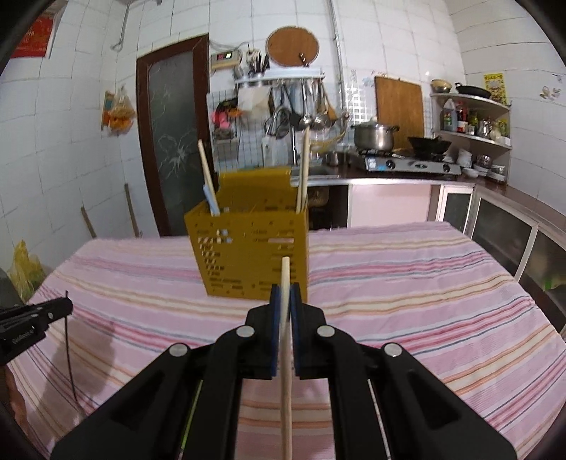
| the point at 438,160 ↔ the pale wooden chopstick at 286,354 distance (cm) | 147.2 |
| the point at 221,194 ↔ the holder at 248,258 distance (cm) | 11.2 |
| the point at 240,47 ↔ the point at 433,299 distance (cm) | 172.7 |
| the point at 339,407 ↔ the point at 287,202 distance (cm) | 28.5 |
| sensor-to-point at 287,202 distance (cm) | 31.2 |
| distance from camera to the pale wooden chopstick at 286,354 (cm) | 10.0 |
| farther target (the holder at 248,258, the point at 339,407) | holder at 248,258 |
